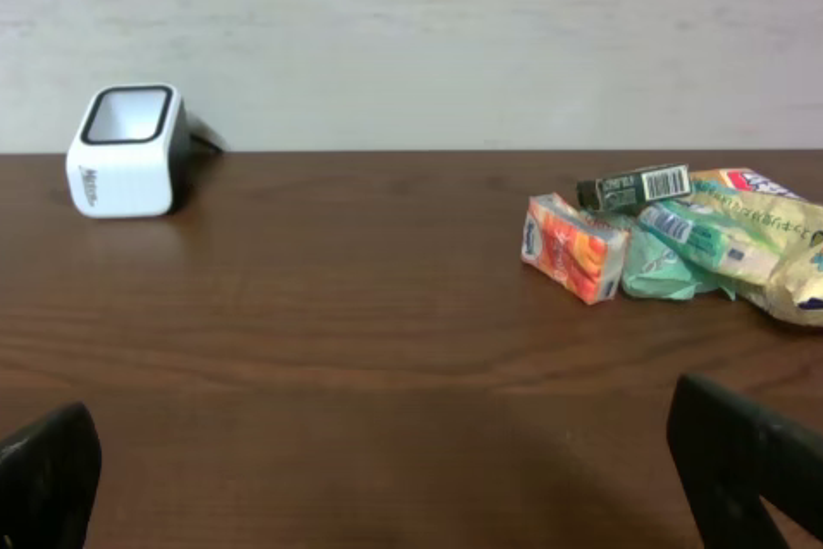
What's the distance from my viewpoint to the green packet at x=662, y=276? 14 inches
